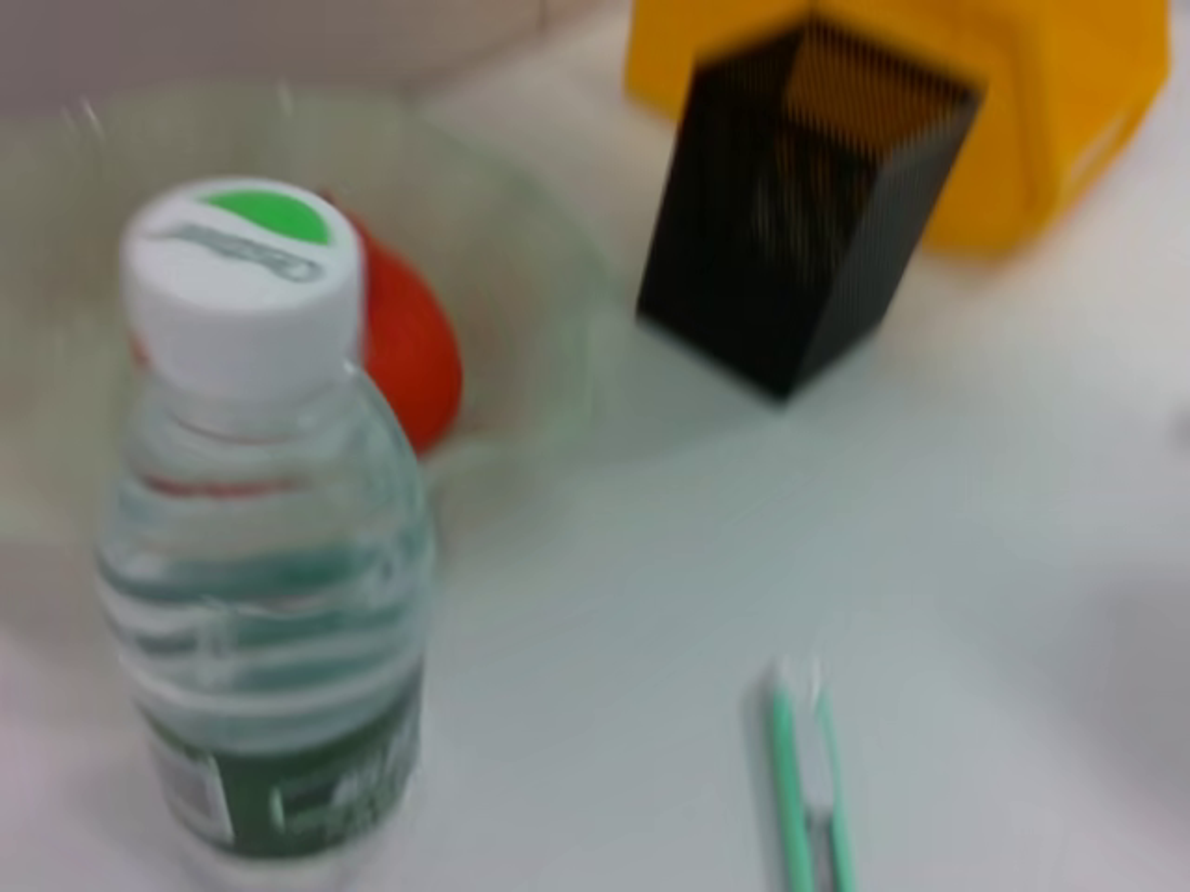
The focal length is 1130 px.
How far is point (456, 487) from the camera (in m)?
0.365
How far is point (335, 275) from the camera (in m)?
0.157
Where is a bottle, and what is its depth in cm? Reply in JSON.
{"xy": [266, 547], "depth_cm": 18.1}
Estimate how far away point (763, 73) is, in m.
0.398
